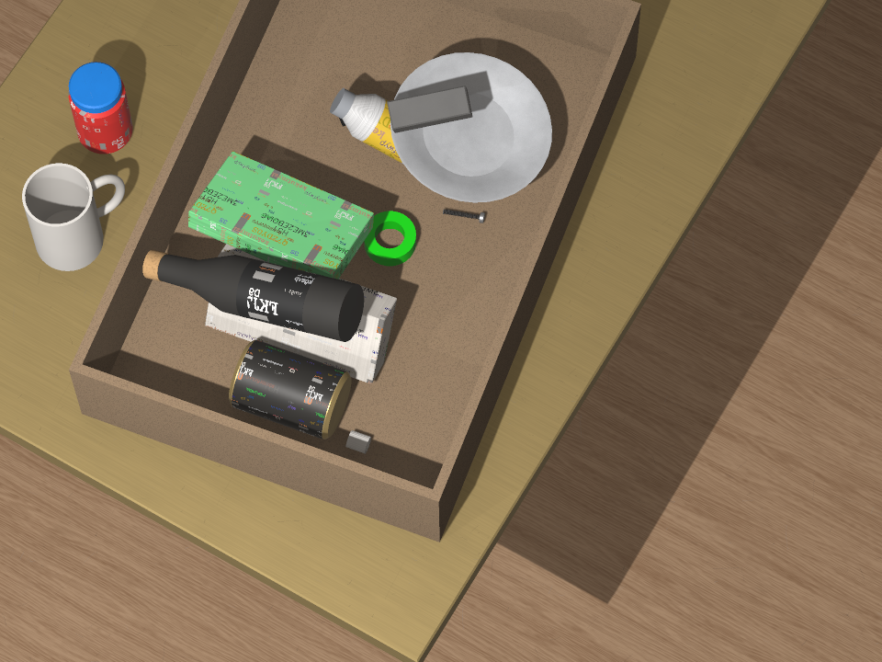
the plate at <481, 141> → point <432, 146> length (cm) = 5
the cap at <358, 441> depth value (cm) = 335
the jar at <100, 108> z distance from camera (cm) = 341
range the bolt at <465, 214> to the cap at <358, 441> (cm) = 29
